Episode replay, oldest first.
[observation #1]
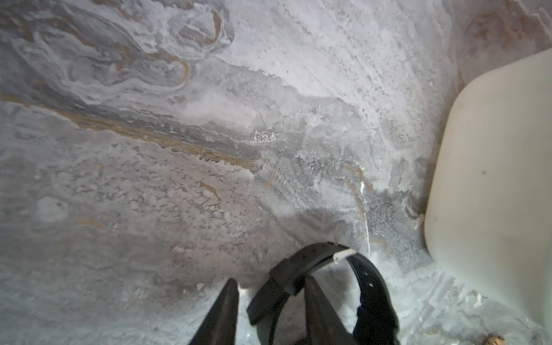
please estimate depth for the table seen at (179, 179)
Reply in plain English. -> From the lens, the table seen at (179, 179) is about 9.2 centimeters away.
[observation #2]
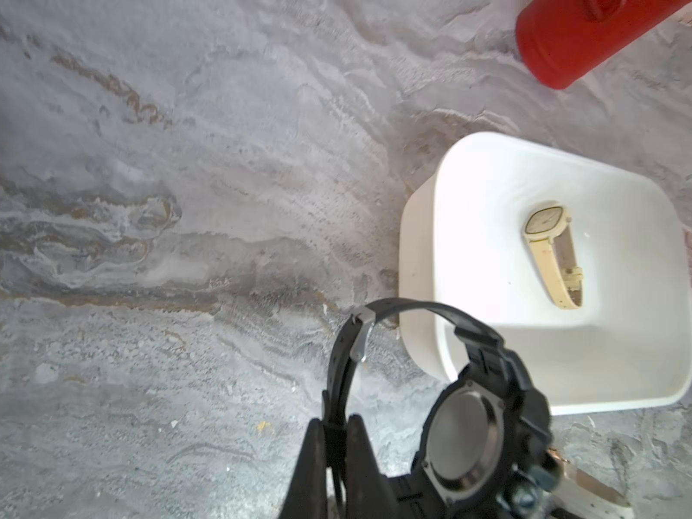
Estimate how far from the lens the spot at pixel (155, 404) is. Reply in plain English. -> The spot at pixel (155, 404) appears at a camera distance of 16.4 centimeters.
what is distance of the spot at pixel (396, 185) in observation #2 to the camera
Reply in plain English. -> By my estimate, the spot at pixel (396, 185) in observation #2 is 23.7 centimeters from the camera.
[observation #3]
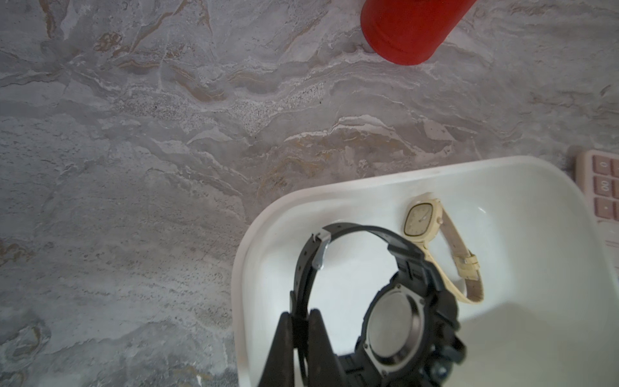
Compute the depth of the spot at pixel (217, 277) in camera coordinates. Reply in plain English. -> The spot at pixel (217, 277) sits 17.2 centimeters from the camera.
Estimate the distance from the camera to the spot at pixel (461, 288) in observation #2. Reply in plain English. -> Seen from the camera, the spot at pixel (461, 288) in observation #2 lies at a depth of 24.0 centimeters.
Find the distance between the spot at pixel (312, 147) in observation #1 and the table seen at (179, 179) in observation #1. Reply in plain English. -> Measured point to point, the spot at pixel (312, 147) in observation #1 and the table seen at (179, 179) in observation #1 are 7.2 centimeters apart.
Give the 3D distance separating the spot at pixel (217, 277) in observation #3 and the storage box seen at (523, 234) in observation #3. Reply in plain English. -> The direct distance between the spot at pixel (217, 277) in observation #3 and the storage box seen at (523, 234) in observation #3 works out to 25.0 centimeters.
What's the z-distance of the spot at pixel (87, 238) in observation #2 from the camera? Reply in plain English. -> The image puts the spot at pixel (87, 238) in observation #2 at a depth of 16.4 centimeters.
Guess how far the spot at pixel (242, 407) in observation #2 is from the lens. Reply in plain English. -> By my estimate, the spot at pixel (242, 407) in observation #2 is 17.9 centimeters from the camera.
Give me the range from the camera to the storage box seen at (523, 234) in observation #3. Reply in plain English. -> The depth of the storage box seen at (523, 234) in observation #3 is 17.7 centimeters.
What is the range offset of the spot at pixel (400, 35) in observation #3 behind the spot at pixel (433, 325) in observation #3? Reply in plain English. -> Taking the spot at pixel (433, 325) in observation #3 as the reference, the spot at pixel (400, 35) in observation #3 is farther away by 10.4 centimeters.
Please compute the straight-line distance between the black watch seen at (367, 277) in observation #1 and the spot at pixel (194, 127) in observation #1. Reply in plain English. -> Straight-line distance, the black watch seen at (367, 277) in observation #1 to the spot at pixel (194, 127) in observation #1: 12.2 centimeters.
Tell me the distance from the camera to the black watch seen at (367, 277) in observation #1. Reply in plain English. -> The black watch seen at (367, 277) in observation #1 appears at a camera distance of 11.2 centimeters.
